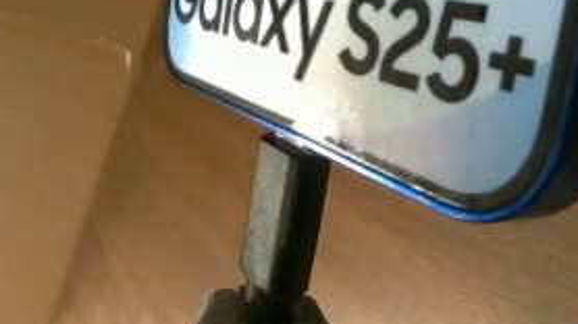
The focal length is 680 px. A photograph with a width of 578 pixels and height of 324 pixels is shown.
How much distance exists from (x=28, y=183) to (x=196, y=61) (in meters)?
0.802

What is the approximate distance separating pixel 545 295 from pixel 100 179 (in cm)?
65.8

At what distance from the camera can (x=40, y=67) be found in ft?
2.591

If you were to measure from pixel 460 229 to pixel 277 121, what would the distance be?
310 mm

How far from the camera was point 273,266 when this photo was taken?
0.288 ft

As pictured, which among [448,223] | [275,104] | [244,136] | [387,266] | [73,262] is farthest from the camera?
[73,262]

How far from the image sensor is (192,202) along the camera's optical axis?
646mm

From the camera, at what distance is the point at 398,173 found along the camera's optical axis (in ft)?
0.216

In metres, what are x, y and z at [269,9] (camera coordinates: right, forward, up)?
(-0.003, 0.084, 0.019)

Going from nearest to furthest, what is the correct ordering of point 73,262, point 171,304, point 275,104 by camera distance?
point 275,104 < point 171,304 < point 73,262

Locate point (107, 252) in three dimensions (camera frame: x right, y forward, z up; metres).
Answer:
(-0.213, 0.802, -0.104)

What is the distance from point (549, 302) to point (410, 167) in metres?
0.288

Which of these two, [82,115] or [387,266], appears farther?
[82,115]

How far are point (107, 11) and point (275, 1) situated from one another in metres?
0.767

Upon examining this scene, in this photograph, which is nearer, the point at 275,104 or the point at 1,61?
the point at 275,104

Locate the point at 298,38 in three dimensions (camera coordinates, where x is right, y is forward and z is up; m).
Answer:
(0.001, 0.079, 0.015)

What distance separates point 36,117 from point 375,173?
31.82 inches

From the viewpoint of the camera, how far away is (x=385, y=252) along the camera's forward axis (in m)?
0.418

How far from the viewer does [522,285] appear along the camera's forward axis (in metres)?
0.336

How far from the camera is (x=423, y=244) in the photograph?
1.298 feet

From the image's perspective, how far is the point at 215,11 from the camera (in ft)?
0.311

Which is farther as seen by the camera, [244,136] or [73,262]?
[73,262]

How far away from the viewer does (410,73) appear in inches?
2.53
